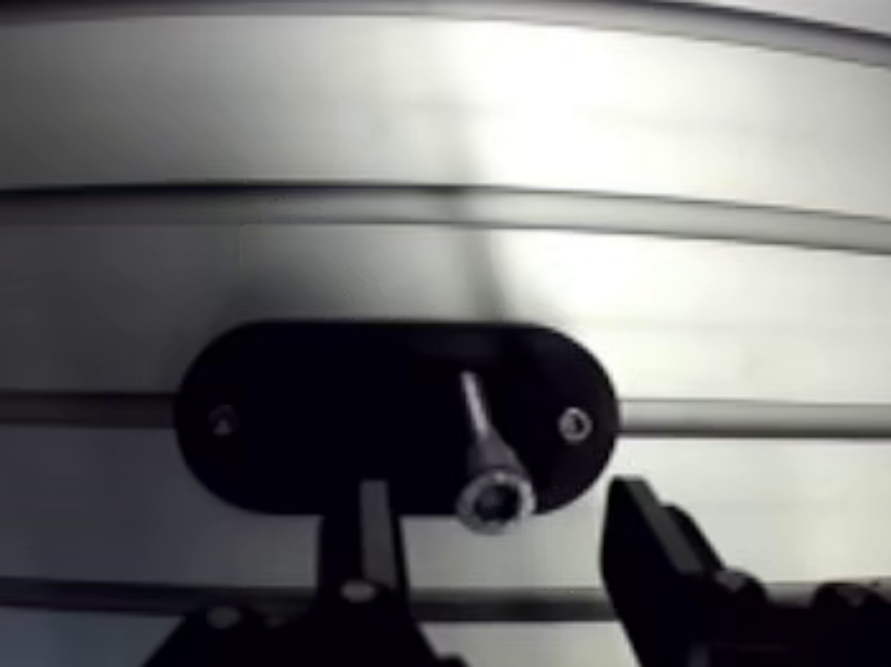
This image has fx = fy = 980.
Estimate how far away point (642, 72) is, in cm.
21.6
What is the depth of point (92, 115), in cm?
21.9
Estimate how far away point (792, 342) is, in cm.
23.0
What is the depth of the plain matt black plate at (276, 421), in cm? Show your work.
True span ≈ 10.6 cm
Opposite edges: (173, 419), (621, 430)
Span in the image = √((621 − 173)² + (430 − 419)²) = 448 px
Depth = focal length × true span / span in the image = 980 × 10.6 / 448 = 23.2 cm
